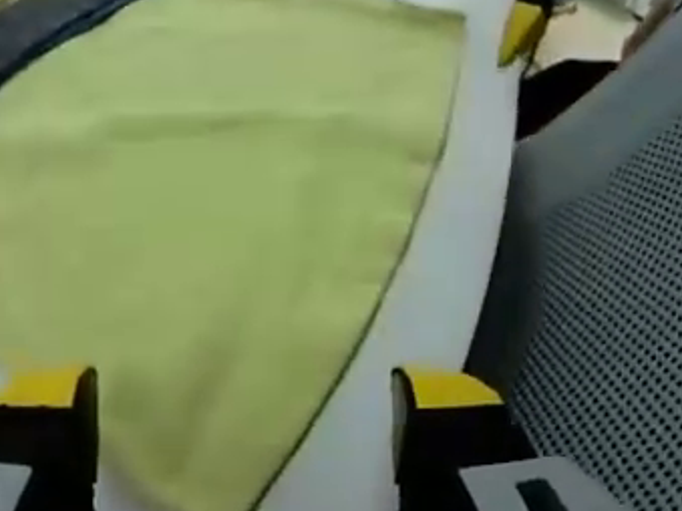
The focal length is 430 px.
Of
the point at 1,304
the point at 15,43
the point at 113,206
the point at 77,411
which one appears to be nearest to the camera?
the point at 77,411

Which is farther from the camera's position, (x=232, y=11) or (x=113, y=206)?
(x=232, y=11)

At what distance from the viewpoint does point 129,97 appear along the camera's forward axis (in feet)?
0.67

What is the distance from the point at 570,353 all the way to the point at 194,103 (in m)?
0.22

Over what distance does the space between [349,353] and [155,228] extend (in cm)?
9.3

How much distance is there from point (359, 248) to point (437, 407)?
0.09 meters

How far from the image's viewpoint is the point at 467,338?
166 millimetres

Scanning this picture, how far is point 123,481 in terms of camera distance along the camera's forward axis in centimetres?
11.2

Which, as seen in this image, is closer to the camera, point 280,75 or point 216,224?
point 216,224

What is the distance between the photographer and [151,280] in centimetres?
15.2

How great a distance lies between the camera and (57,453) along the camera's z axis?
64 mm

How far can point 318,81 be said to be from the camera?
238mm

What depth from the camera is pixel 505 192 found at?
216 millimetres

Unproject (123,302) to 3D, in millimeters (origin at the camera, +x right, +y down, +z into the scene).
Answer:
(-80, 20, 145)

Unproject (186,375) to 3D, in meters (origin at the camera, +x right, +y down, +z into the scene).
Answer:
(-0.051, 0.043, 0.137)

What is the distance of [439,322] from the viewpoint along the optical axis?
16.8 cm

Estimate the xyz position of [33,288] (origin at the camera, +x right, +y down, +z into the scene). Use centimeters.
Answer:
(-12.1, 1.8, 13.8)

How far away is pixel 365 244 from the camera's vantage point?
0.18 meters

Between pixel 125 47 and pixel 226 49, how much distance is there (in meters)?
0.07

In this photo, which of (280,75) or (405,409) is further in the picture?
(280,75)

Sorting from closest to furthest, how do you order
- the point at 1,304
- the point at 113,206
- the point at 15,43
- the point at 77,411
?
1. the point at 77,411
2. the point at 1,304
3. the point at 113,206
4. the point at 15,43

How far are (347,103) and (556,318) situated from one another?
15.7cm

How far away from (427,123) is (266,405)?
17.2 centimetres
